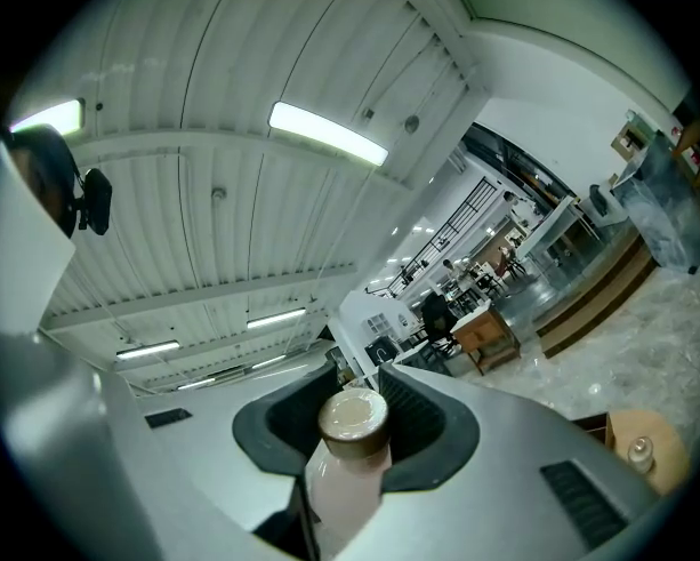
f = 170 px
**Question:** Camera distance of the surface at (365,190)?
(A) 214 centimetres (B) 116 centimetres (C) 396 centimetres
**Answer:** (A)

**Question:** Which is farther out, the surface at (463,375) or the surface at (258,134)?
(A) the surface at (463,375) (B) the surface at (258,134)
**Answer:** (A)

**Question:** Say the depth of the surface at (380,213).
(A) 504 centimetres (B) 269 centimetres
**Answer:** (B)

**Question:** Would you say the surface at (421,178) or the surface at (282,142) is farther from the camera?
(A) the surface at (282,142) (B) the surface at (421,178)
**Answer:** (B)

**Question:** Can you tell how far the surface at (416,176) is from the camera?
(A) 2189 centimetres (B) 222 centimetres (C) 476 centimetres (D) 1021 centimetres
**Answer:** (B)

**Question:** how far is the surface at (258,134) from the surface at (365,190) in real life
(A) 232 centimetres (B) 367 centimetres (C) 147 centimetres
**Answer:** (C)

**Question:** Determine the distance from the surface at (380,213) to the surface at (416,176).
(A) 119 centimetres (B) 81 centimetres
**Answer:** (B)

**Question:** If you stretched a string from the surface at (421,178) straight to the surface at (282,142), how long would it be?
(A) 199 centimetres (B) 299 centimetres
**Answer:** (A)

